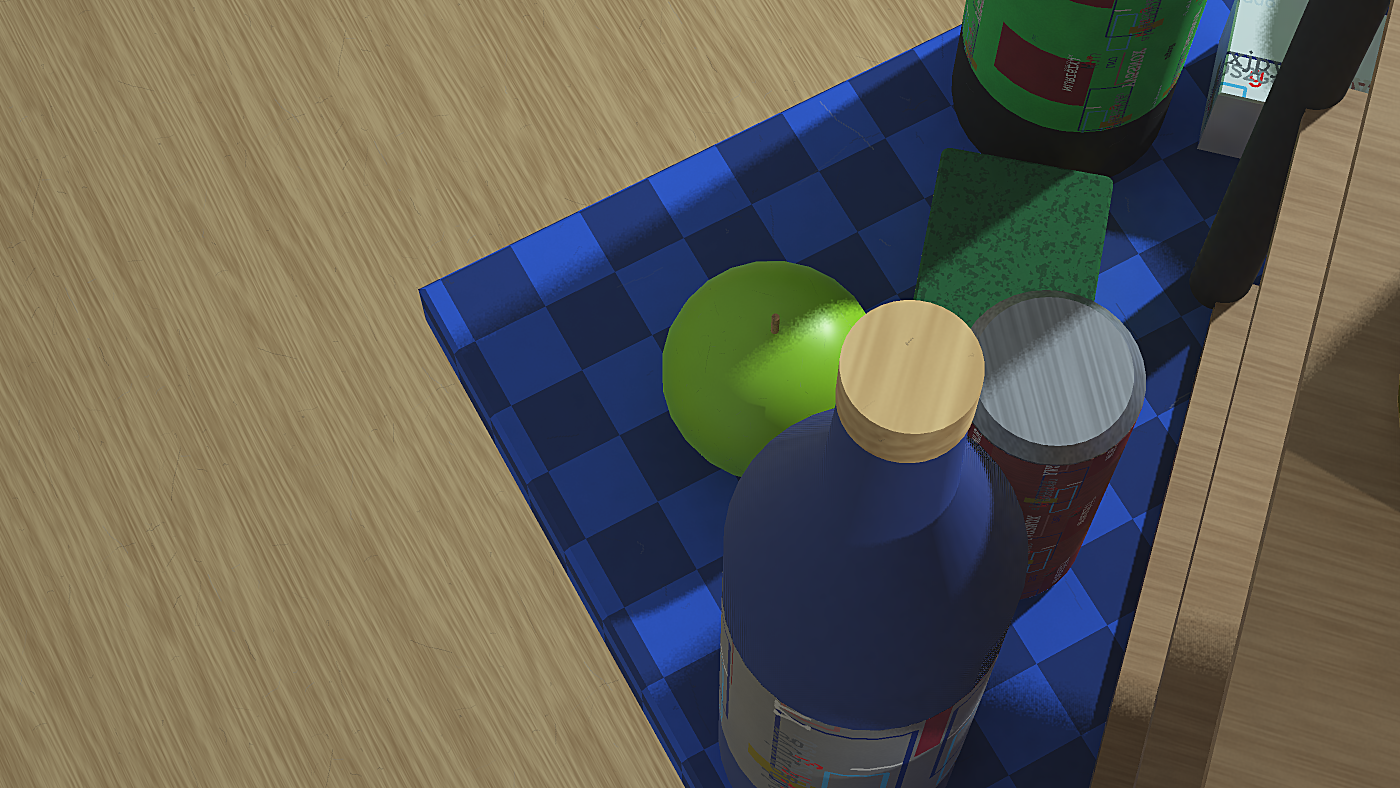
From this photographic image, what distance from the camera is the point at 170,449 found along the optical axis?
171.9 cm

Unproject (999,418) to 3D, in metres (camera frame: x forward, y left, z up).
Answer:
(0.690, -0.083, -0.007)

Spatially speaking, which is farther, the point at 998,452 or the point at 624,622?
the point at 624,622

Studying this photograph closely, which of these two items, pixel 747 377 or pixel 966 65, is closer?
pixel 747 377

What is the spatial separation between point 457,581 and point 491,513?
0.05 meters

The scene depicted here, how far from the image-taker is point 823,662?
60.3 cm

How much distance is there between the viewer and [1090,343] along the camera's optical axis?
0.70 metres

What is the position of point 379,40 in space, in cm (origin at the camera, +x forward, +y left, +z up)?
(184.0, 23.6, 26.1)

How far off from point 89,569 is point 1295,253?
1154mm

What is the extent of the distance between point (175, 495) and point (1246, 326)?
1.03 meters

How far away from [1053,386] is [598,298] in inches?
8.19

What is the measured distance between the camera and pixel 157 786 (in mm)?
1630

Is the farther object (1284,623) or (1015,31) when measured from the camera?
(1015,31)

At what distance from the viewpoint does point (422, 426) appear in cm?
172.5

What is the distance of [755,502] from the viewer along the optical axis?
1.994 ft

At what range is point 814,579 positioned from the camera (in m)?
0.59

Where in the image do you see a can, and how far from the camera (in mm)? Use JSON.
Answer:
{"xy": [1056, 415], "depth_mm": 690}

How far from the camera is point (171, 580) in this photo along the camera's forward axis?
5.522 ft
